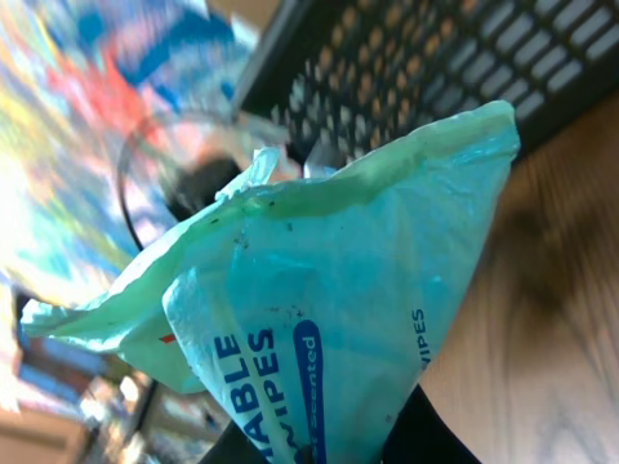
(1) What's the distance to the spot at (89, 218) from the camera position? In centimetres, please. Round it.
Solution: 139
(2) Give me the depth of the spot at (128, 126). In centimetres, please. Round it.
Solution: 108
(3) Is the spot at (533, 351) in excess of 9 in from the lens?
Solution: Yes
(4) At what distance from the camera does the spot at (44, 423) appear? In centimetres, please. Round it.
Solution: 200
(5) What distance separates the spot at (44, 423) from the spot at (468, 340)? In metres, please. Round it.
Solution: 2.29
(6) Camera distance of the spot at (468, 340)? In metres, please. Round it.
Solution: 0.38
